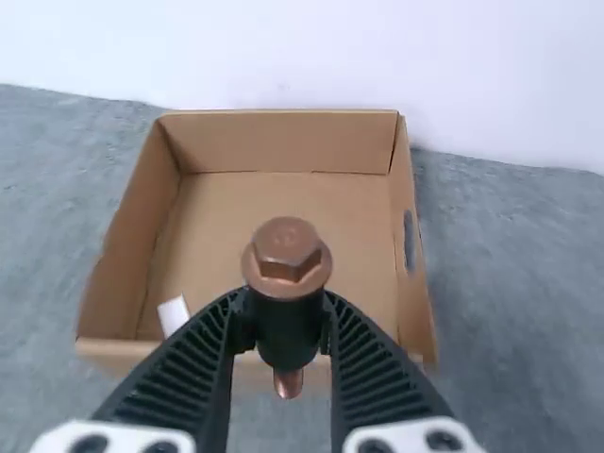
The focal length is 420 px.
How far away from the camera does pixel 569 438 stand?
0.833 ft

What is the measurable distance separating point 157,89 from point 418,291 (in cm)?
32.4

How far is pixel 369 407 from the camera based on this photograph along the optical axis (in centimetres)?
8.4

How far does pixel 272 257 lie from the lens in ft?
0.323

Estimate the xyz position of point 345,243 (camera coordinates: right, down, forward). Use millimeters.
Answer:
(27, 13, 335)

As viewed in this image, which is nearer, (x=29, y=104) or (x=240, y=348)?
(x=240, y=348)

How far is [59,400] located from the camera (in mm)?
274

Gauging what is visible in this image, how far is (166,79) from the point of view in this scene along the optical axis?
409 millimetres

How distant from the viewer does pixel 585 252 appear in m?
0.328

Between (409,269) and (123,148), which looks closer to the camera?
(409,269)

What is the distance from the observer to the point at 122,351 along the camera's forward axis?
22.3 cm

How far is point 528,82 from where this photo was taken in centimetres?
32.4

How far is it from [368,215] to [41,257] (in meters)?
0.262

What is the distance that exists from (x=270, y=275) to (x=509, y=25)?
0.933 feet

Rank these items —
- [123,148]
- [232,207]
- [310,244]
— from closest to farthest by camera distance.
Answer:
[310,244] < [232,207] < [123,148]

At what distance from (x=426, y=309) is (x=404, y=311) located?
0.049 metres

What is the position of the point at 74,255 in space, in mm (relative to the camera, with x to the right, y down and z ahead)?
(-186, 22, 336)
